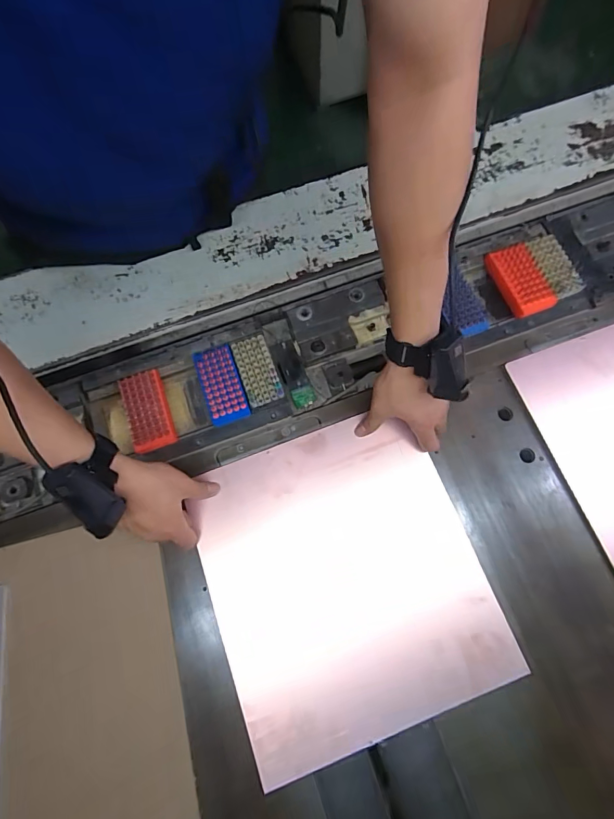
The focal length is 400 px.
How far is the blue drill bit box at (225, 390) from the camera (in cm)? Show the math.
Opposite edges: (209, 348), (233, 421)
Real size ≈ 10.9 cm
Apparent size = √((233 - 209)² + (421 - 348)²) = 77 px
Distance from the camera = focal length · real size / apparent size = 400 · 10.9 / 77 = 56.6 cm
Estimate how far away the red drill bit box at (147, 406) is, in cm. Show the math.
Opposite edges: (136, 373), (157, 449)
Real size ≈ 11.0 cm
Apparent size = √((157 - 136)² + (449 - 373)²) = 79 px
Distance from the camera = focal length · real size / apparent size = 400 · 11.0 / 79 = 55.7 cm
